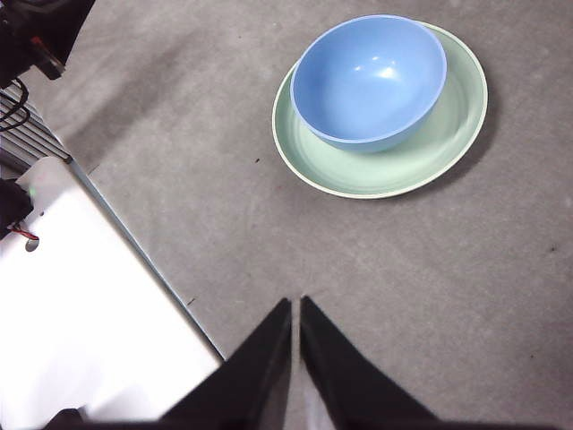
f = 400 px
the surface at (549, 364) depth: 0.29 m
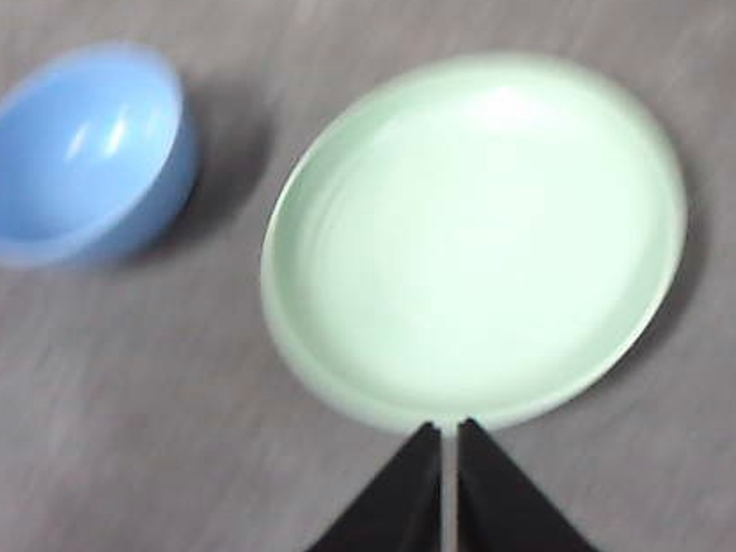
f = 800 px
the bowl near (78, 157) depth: 0.50 m
